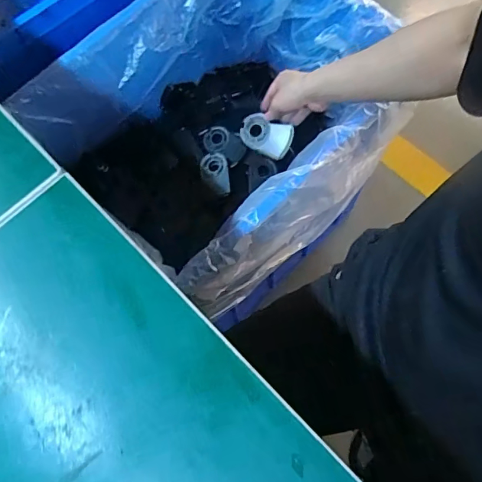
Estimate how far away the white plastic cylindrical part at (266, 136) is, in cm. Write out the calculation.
Edge pixels: (242, 125), (291, 145)
Physical size ≈ 9.0 cm
Apparent size = √((291 − 242)² + (145 − 125)²) = 53 px
Focal length ≈ 440 px
Depth = focal length × physical size ÷ apparent size = 440 × 9.0 ÷ 53 = 74.7 cm
